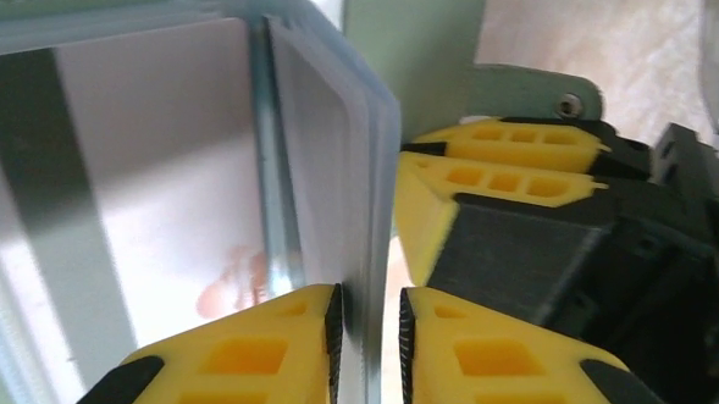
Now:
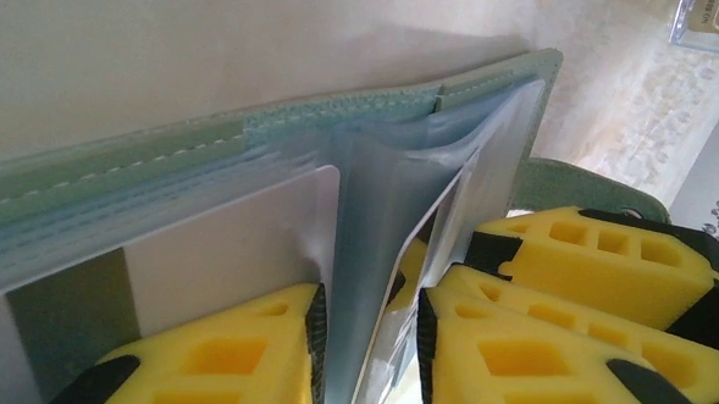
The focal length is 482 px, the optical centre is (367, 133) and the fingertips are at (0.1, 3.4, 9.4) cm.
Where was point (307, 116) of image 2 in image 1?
out of view
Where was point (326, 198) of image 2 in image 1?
[237, 48]
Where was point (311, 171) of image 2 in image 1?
[219, 19]
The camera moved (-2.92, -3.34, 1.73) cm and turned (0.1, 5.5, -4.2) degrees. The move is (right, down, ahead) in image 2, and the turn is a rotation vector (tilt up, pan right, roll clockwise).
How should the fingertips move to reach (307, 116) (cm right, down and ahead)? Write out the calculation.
In image 1: out of view, so can't triangulate
Depth by eye ≈ 8.3 cm
Right of the camera = (x - centre x) * depth / focal length = (307 - 367) * 8.3 / 482 = -1.0 cm
Down from the camera = (y - centre y) * depth / focal length = (116 - 133) * 8.3 / 482 = -0.3 cm
Offset = (right, down, depth) - fingertips = (-1.0, -0.3, 8.3) - (0.1, 3.4, 9.4) = (-1.1, -3.7, -1.1) cm
Between the fingers? no
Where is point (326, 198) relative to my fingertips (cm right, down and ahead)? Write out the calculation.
In image 1: (237, 48)
Lens distortion: small
Without the rotation = (237, 48) rotated by (-0.1, -5.5, 4.2) degrees = (193, 35)
Shift in y = 35 - 198 = -163 px
Pixels from centre = 35 - 133 = -98 px
Depth = (focal length * move down - pixels from centre * move ahead) / shift = (482 * (-3.34) - (-98) * 1.73) / (-163) = (-1609.88 - (-169.54)) / (-163) = -1440.34 / (-163) = 8.8 cm
Right of the camera = (x - centre x) * depth / focal length = (326 - 367) * 8.8 / 482 = -0.7 cm
Down from the camera = (y - centre y) * depth / focal length = (198 - 133) * 8.8 / 482 = 1.2 cm
Offset = (right, down, depth) - fingertips = (-0.7, 1.2, 8.8) - (0.1, 3.4, 9.4) = (-0.8, -2.2, -0.6) cm
Between the fingers? no
